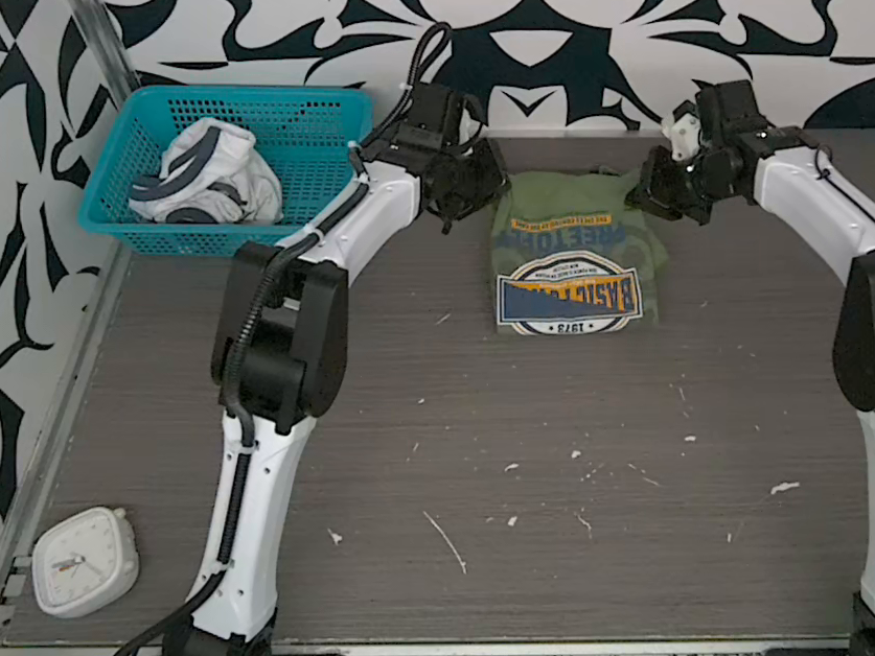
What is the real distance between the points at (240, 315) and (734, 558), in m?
0.580
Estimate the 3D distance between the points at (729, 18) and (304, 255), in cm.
76.2
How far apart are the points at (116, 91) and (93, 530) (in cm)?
63.2
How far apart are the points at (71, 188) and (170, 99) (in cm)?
20.0
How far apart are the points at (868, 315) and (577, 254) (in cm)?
46.0
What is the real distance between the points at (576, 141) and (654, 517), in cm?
60.4
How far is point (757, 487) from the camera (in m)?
0.887
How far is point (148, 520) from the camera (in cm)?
86.2
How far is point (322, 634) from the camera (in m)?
0.792
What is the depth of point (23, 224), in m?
0.963
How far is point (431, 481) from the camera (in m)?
0.892
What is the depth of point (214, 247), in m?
1.058
